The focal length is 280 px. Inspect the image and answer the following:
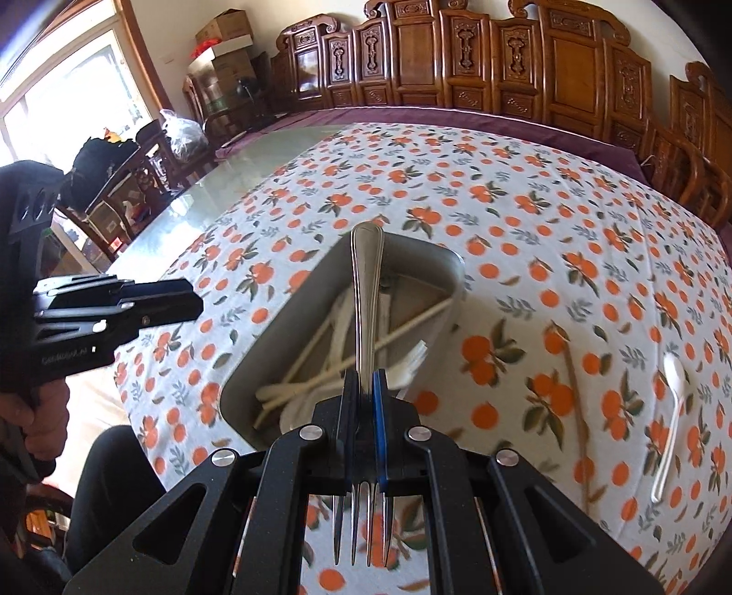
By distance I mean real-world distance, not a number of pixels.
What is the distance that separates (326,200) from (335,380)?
0.994 ft

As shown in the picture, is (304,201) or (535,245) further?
(304,201)

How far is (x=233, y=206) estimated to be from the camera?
0.496 metres

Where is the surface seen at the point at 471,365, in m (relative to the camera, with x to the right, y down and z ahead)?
(0.089, 0.046, 0.219)

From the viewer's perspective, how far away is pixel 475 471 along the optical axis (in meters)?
0.068

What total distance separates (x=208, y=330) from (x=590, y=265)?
46.2 cm

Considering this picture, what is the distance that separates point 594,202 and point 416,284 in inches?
13.27

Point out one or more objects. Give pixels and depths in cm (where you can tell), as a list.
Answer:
- polished metal fork (365, 293): 14.3 cm
- carved wooden chairs (458, 60)

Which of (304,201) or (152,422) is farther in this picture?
(304,201)

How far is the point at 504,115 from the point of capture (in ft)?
2.836

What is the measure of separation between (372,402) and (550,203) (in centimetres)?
38.4

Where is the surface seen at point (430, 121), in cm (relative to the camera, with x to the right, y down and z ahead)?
(24.8, -70.4, 86.6)

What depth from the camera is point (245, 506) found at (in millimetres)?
61

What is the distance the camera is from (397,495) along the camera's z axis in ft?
0.221

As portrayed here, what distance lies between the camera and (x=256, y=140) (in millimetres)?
810

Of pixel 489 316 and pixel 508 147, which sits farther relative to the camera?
pixel 508 147

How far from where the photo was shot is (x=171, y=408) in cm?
25.0

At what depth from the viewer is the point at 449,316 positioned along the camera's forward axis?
0.681ft
